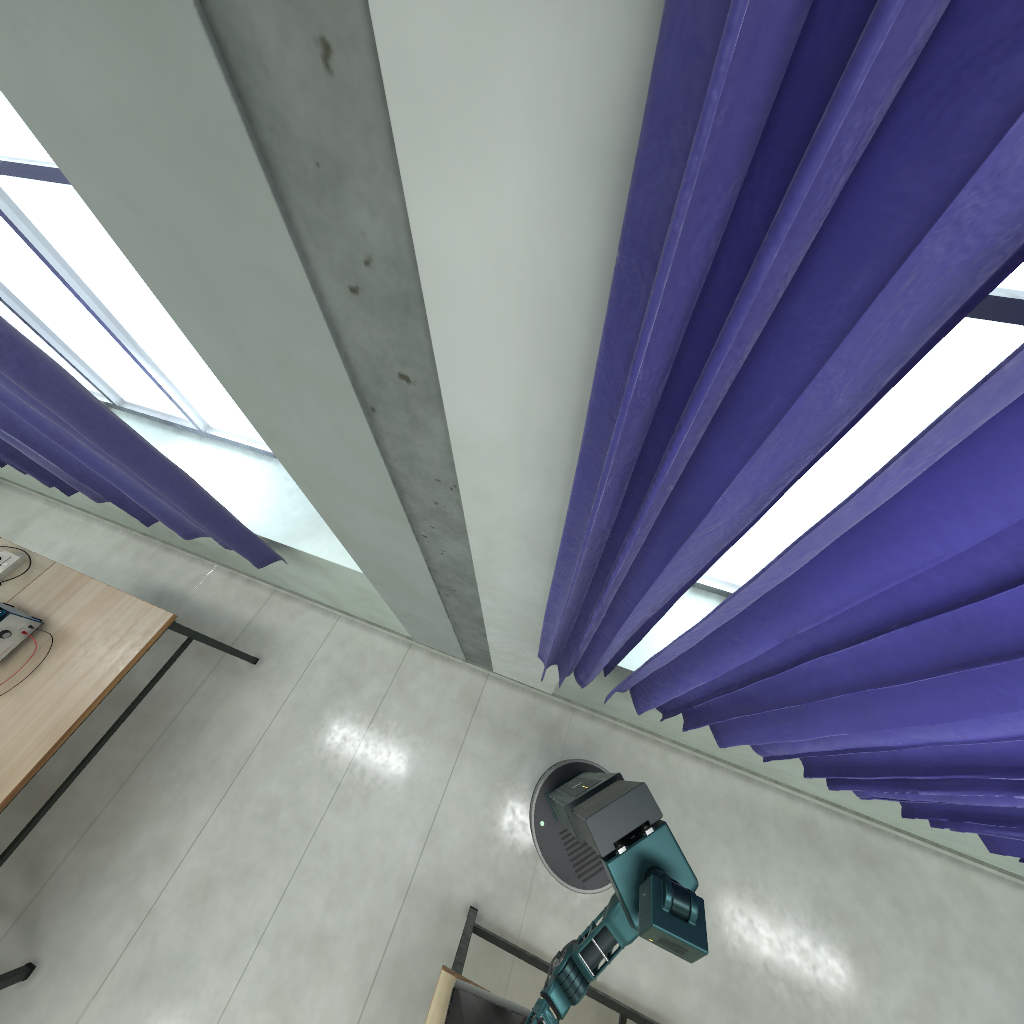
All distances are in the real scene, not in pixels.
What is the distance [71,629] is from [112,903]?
56.41 inches

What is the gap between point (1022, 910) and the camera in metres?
1.870

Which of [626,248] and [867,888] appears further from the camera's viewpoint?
[867,888]

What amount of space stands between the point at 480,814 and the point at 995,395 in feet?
8.569

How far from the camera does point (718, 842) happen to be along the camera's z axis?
2.019 metres

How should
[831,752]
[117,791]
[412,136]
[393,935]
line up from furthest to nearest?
[117,791]
[393,935]
[831,752]
[412,136]

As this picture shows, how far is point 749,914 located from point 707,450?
2709 mm

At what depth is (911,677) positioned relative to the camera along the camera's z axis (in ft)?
2.058

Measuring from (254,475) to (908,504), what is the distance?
8.350 feet

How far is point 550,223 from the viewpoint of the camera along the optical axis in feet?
1.284

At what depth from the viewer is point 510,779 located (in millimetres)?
2181

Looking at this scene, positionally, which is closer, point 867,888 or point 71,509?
point 867,888

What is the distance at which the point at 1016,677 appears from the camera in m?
0.571

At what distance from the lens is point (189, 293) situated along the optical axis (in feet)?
2.171

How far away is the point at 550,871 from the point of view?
177.4cm

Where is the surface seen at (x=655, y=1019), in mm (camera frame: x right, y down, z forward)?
(654, 2314, 1671)

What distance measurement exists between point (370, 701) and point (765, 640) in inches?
95.88

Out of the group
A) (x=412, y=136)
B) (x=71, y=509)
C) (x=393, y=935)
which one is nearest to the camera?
(x=412, y=136)

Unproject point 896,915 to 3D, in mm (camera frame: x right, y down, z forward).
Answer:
(1951, 2048, 1860)

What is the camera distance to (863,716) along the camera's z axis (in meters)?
0.828

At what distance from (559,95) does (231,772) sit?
10.491 ft

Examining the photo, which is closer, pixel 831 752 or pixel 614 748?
pixel 831 752

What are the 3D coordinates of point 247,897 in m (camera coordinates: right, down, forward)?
(-1.369, 1.995, 1.896)
